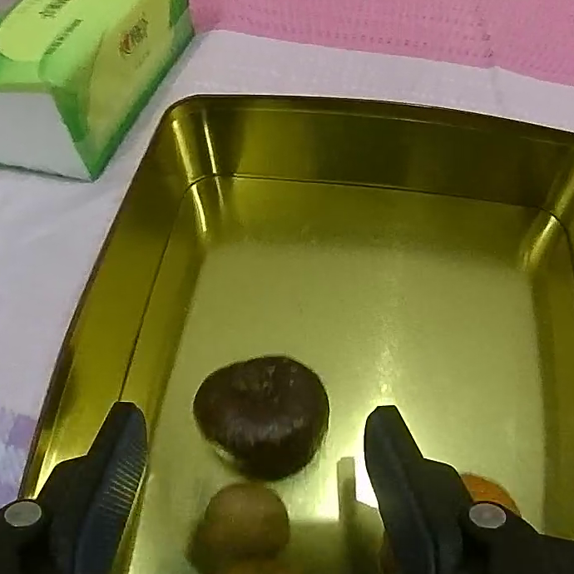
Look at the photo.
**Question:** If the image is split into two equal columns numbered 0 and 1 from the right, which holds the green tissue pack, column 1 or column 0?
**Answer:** column 1

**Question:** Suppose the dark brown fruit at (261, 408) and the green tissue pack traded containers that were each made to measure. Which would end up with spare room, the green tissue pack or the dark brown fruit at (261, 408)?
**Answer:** the dark brown fruit

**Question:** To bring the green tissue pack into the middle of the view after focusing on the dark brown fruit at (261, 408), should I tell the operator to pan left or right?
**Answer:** left

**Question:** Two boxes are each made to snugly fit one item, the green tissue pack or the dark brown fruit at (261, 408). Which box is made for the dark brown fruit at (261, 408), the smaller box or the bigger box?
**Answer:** the smaller box

